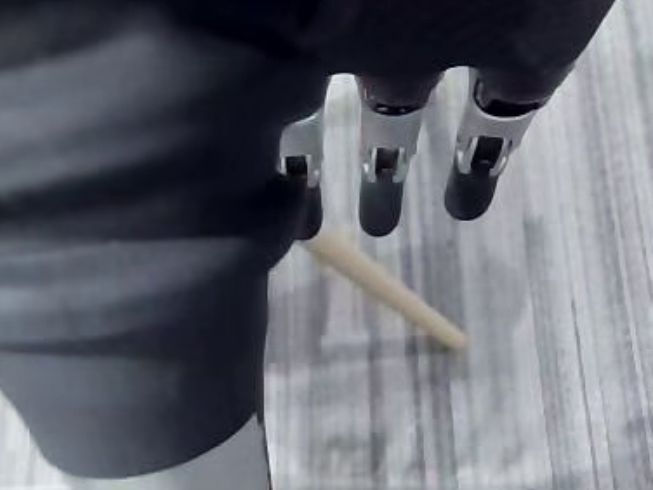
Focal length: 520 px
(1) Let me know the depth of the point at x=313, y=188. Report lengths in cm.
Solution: Approx. 15.9 cm.
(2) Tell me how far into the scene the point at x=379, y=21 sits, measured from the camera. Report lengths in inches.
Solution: Approx. 2.9 in.
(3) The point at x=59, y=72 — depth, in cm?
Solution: Approx. 4.3 cm.
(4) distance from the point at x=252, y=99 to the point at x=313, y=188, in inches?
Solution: Approx. 4.3 in.
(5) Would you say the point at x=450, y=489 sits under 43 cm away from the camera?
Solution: No.
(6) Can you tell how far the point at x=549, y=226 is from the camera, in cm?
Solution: Approx. 62.8 cm.
